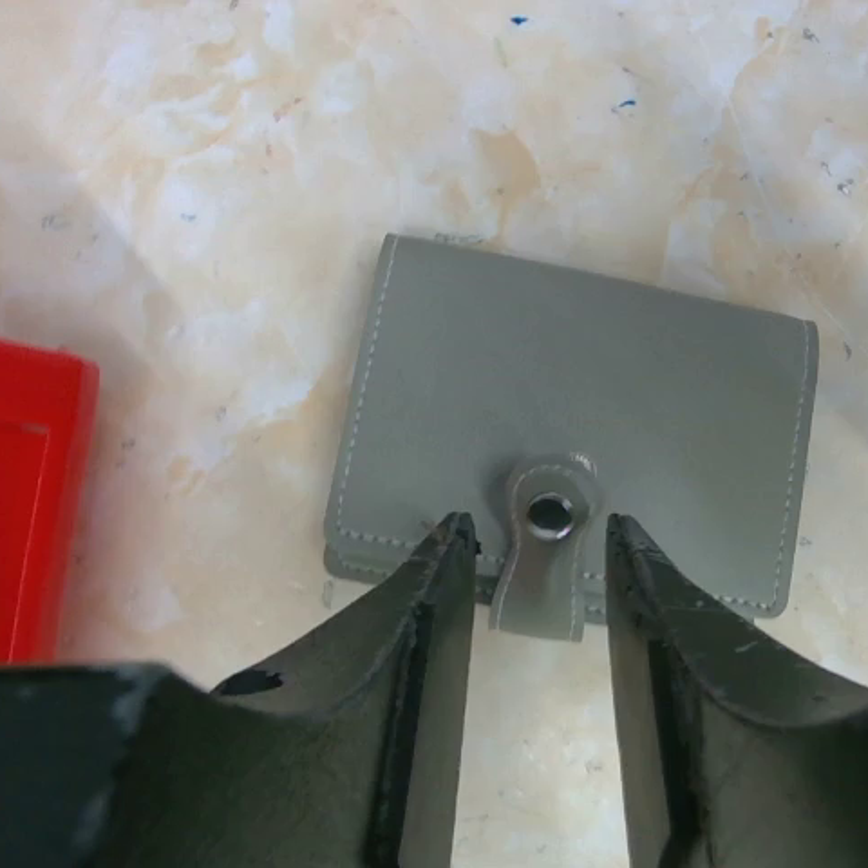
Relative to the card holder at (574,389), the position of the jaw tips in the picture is lower.
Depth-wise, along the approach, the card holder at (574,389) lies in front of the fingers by 3.9 centimetres.
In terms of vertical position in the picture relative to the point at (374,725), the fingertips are further up.
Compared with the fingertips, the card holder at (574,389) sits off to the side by 0.8 centimetres to the right.
